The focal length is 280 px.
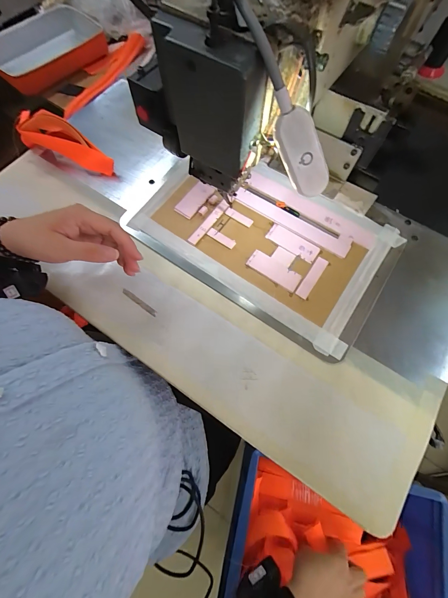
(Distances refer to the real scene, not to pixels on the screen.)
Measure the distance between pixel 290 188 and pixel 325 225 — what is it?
86 mm

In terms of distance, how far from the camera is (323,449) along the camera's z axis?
32.2 centimetres

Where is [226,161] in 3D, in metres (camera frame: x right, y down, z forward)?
(0.003, -0.141, 0.283)

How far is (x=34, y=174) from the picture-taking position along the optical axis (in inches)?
18.28

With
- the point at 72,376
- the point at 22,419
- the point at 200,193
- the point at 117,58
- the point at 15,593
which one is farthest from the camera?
the point at 117,58

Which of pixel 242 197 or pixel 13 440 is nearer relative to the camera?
pixel 13 440

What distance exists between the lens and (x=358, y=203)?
0.443m

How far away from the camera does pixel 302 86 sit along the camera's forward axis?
308 millimetres

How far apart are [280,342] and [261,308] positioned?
0.172ft

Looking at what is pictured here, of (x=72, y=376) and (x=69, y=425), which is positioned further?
(x=72, y=376)

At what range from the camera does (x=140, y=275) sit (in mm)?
401

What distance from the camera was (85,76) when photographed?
0.673m

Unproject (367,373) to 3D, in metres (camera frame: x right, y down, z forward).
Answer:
(0.185, 0.096, 0.354)

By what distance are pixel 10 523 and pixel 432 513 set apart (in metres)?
0.617

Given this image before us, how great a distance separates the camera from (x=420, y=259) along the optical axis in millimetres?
457

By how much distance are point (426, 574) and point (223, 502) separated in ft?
2.186

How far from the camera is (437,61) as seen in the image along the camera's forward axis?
570mm

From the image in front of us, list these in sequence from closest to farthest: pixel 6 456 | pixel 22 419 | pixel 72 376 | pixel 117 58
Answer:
pixel 6 456, pixel 22 419, pixel 72 376, pixel 117 58

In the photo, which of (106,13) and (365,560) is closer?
(365,560)

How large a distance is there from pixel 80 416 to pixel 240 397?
7.09 inches

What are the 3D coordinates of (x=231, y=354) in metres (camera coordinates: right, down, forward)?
(0.010, 0.072, 0.360)

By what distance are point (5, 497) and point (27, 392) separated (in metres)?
0.075

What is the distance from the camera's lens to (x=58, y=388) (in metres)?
0.242
